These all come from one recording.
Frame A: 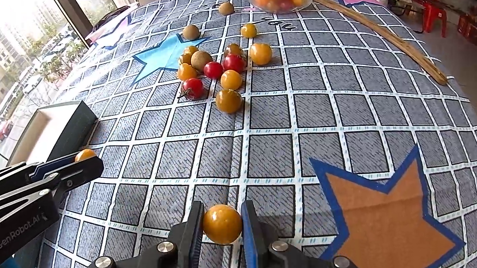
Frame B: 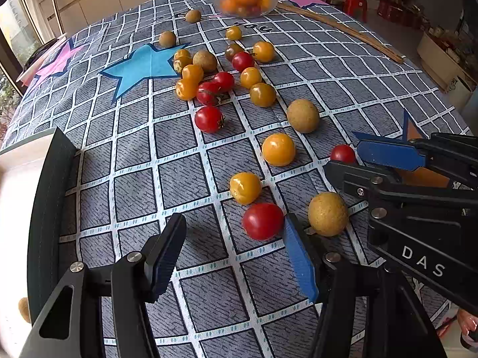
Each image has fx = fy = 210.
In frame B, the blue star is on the left.
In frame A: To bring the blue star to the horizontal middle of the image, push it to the right.
